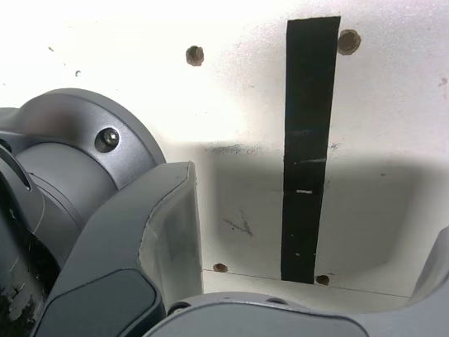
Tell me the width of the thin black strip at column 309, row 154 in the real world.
Approx. 2.0 cm
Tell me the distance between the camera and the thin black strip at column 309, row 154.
Approx. 15.7 cm
